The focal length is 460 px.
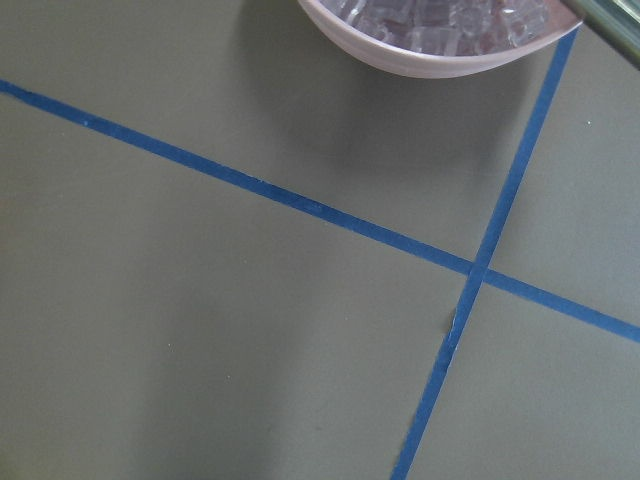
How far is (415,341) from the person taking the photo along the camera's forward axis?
0.32 m

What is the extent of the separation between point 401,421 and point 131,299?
20.2 centimetres

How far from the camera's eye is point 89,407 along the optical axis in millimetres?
314

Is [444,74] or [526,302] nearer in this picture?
[444,74]

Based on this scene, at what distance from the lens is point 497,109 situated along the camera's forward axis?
1.047 feet

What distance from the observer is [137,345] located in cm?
31.5

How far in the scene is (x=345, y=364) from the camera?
1.035ft

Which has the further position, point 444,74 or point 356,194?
point 356,194

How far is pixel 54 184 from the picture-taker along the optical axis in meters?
0.32

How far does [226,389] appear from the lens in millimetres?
315

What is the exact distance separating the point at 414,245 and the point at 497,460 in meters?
0.16

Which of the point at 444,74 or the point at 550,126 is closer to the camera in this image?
the point at 444,74

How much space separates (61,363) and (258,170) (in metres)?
0.19

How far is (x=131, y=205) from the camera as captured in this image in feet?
1.04

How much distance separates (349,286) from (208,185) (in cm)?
11.9

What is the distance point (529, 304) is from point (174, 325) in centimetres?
24.3

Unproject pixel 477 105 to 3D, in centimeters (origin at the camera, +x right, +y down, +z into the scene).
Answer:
(10.8, -9.2, 31.9)

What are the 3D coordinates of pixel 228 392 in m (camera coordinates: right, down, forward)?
(-0.063, 0.105, 0.315)

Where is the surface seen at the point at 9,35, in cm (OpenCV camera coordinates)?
(-21.5, -14.0, 31.7)

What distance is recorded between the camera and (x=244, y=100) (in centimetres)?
31.8

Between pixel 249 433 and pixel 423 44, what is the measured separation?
27.1 centimetres
